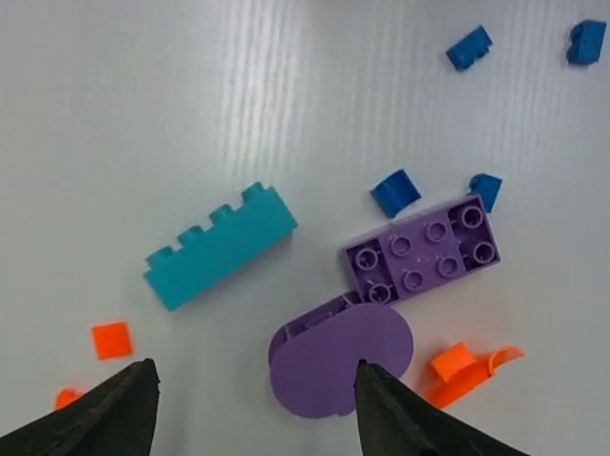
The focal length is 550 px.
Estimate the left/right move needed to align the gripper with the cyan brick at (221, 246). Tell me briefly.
Around 0.016 m left.

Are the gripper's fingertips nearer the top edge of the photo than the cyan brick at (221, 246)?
No.

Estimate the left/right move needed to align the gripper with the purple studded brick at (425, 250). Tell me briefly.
Around 0.070 m right.

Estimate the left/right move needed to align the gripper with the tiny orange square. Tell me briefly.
Around 0.070 m left.

